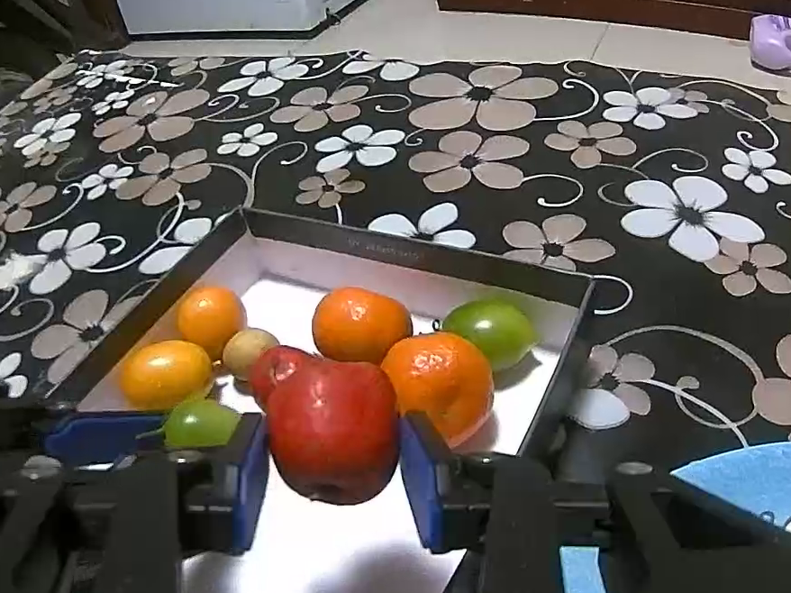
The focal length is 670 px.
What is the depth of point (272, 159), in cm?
44.2
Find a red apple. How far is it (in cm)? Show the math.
Location: (336, 413)
Opposite edges: (332, 361), (332, 503)
Size in pixels = 503 - 361 = 142 px
Real size ~ 3.1 cm
Depth = focal length * real size / size in pixels = 670 * 3.1 / 142 = 14.6 cm
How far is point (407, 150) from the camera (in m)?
0.41
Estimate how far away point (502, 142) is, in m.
0.40
